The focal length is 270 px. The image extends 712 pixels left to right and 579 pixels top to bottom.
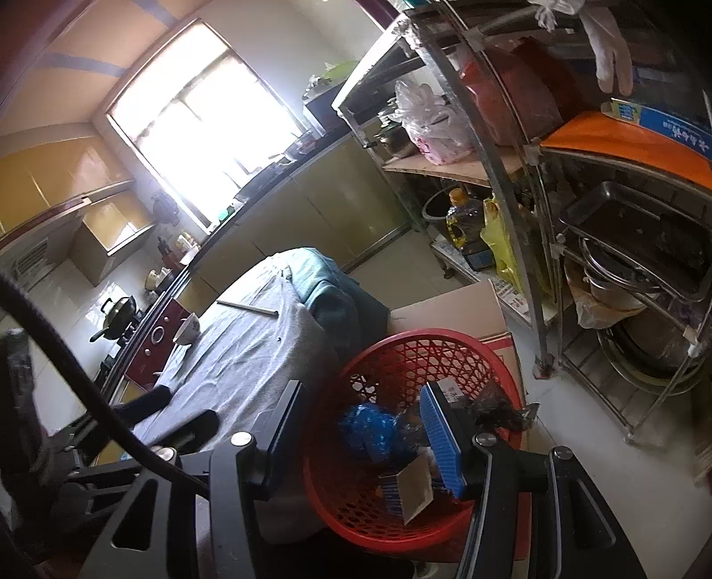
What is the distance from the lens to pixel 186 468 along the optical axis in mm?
65

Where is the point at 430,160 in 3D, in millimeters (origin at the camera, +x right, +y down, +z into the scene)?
(162, -353, 543)

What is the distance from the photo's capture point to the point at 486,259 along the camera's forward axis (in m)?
0.762

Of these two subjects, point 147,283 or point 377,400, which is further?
point 147,283

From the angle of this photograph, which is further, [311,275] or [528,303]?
[528,303]

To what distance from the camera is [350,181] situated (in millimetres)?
1446

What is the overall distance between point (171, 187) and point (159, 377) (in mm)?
1692

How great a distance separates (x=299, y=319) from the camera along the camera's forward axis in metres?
0.355

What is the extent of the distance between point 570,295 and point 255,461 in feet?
2.229

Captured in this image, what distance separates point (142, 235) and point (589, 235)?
2.429 meters

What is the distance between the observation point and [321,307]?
378 mm

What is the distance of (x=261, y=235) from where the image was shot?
1.516 m

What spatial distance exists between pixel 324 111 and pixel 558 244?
5.109ft

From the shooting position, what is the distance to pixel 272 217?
4.846 ft

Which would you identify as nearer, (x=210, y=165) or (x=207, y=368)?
(x=207, y=368)

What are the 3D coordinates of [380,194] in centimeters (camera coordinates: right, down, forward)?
(12.1, -71.1, 151.9)

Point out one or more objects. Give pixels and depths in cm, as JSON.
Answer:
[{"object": "cardboard box", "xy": [463, 307], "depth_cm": 46.2}, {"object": "crumpled blue bag", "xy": [367, 430], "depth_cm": 27.0}, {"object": "small flat box", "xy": [412, 489], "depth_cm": 23.4}]

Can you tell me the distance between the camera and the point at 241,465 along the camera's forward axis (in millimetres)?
67
